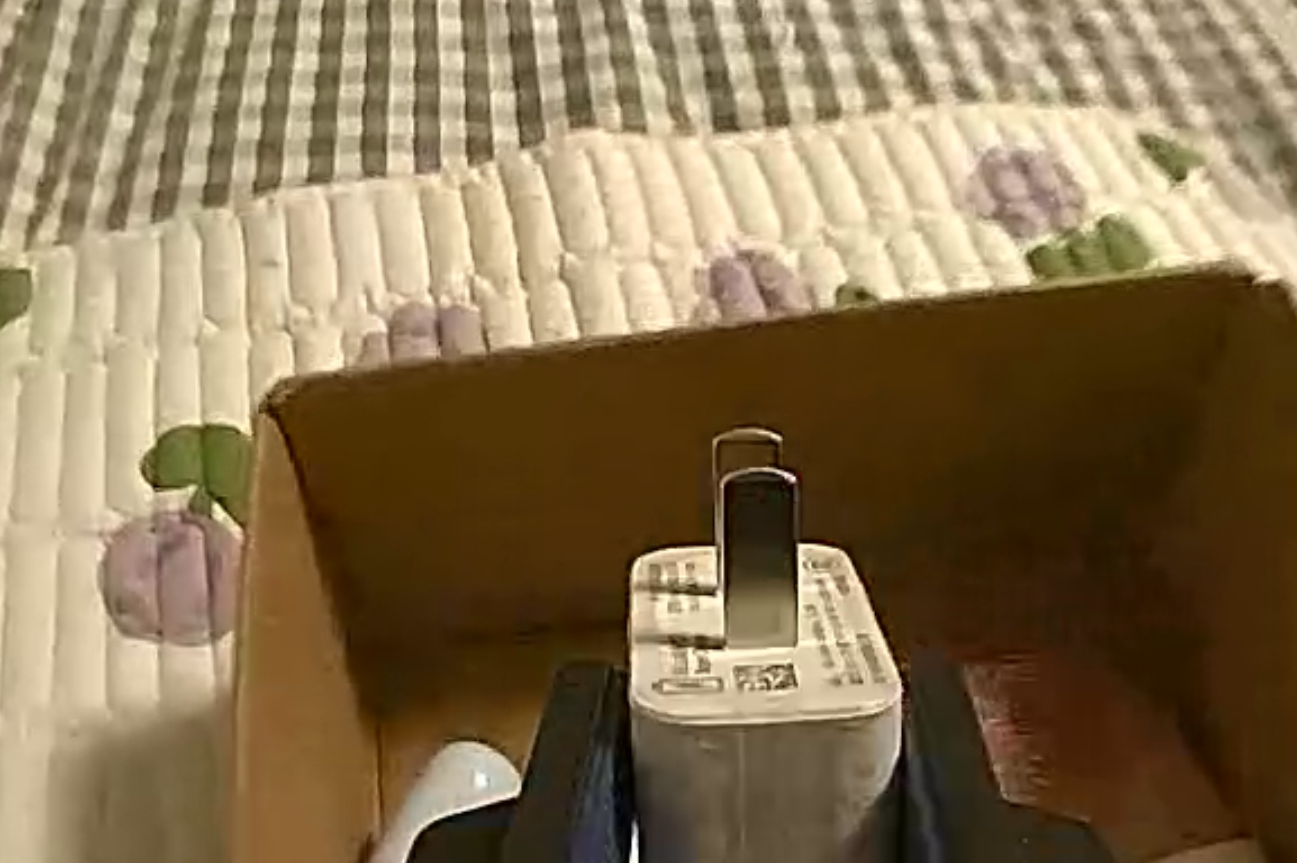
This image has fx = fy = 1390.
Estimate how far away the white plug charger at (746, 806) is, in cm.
10.9
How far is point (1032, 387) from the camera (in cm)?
30.4
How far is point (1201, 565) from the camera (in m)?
0.33
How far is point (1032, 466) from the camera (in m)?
0.33
